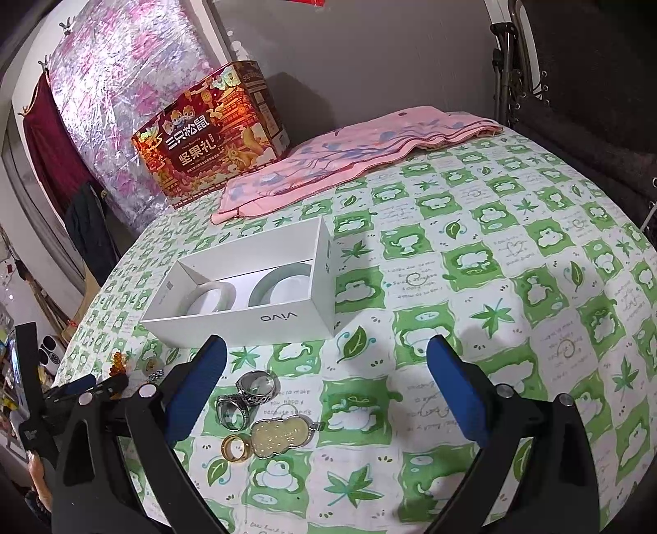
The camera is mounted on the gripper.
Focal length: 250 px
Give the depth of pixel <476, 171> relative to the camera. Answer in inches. 10.5 in
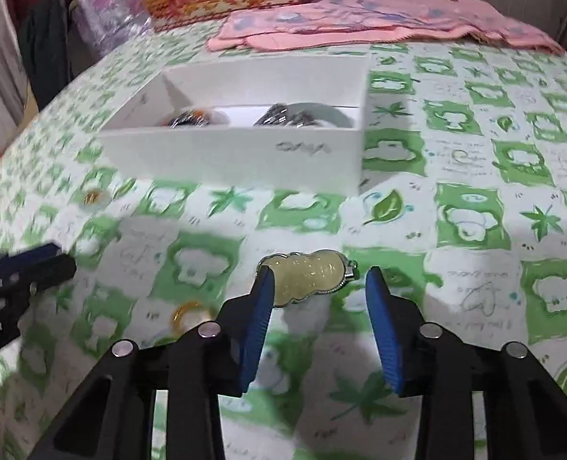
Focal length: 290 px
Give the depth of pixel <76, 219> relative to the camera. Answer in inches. 7.6 in
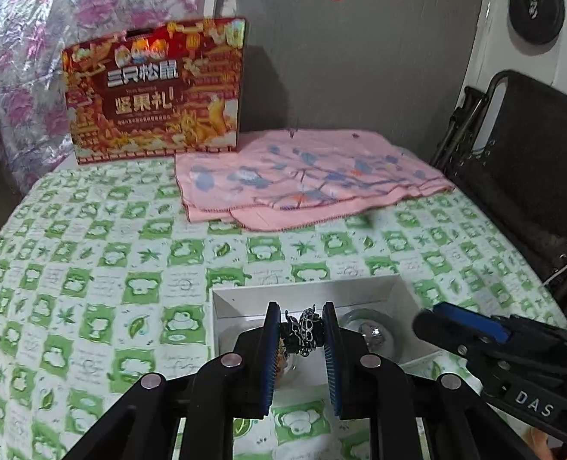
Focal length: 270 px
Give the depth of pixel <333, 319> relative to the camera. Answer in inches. 4.0 in
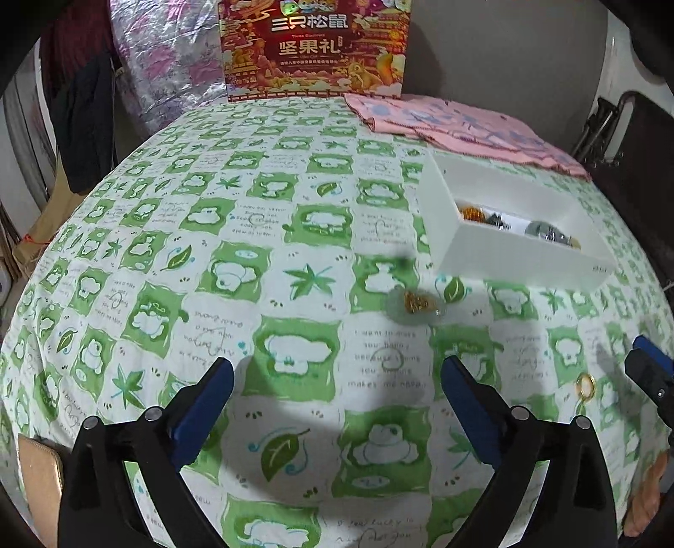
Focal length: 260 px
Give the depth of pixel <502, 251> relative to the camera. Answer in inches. 5.4 in
